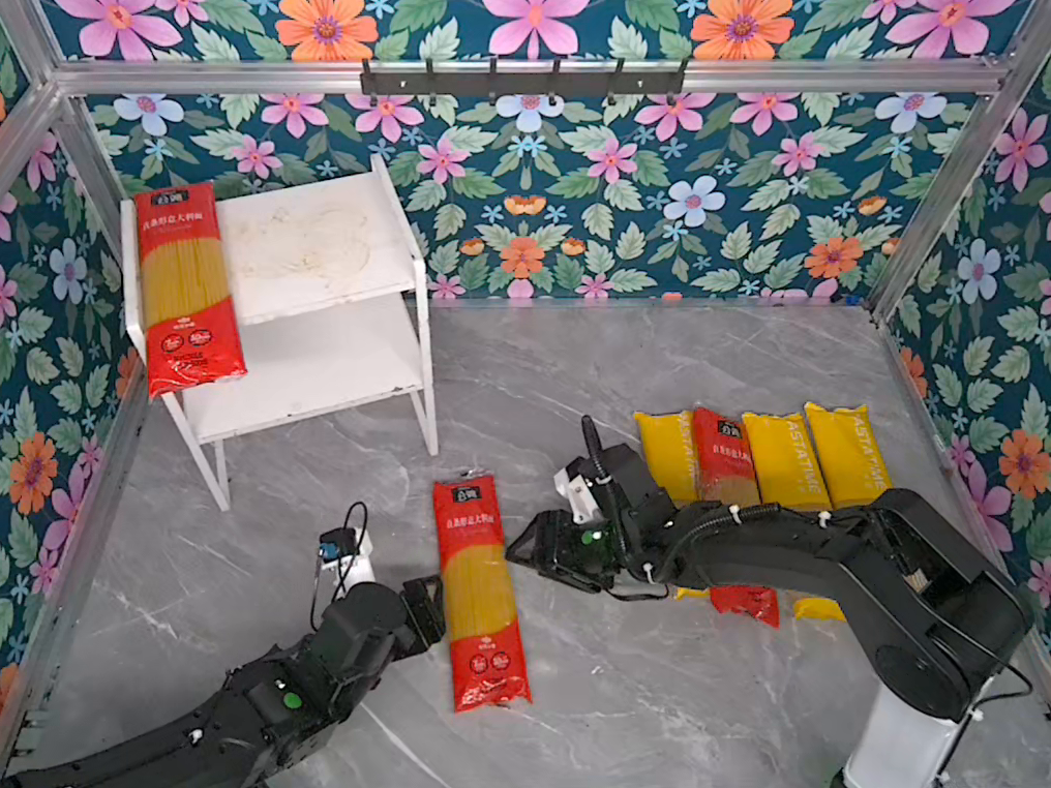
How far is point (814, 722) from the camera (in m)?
0.834
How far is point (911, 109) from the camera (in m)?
0.999
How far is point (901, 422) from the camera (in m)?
1.093
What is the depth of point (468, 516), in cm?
96.1
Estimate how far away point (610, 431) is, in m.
1.077
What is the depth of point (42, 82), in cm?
93.5
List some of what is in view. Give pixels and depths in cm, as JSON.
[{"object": "red spaghetti bag right of pair", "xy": [190, 324], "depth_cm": 72.1}]
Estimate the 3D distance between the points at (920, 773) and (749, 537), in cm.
21.3
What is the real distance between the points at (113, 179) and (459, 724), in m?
0.869
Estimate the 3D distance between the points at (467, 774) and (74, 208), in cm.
88.9
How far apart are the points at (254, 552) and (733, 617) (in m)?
0.595
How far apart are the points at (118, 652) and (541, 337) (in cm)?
72.3
